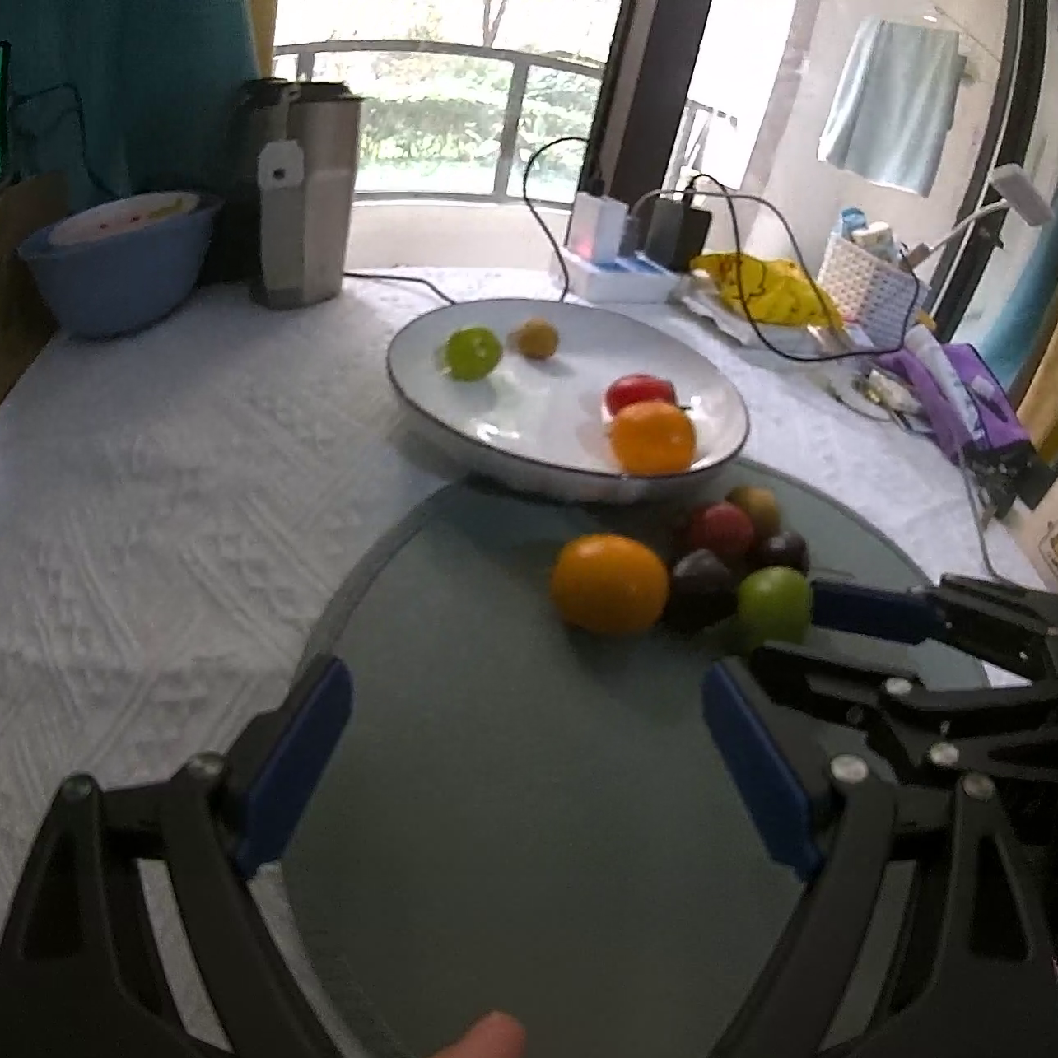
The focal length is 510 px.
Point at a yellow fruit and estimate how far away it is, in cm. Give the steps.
Pixel: (606, 584)
Opposite edges: (551, 584), (668, 584)
Apparent size = 668 - 551 = 117 px
Actual size ~ 3.7 cm
Distance = focal length * actual size / apparent size = 510 * 3.7 / 117 = 16.1 cm
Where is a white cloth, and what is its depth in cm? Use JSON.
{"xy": [98, 592], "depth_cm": 13.6}
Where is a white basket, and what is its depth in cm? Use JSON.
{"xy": [871, 291], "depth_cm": 37.0}
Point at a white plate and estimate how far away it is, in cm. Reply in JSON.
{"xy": [528, 425], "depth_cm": 23.4}
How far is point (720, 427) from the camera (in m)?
0.231
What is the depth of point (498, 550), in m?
0.185
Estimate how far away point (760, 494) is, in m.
0.196
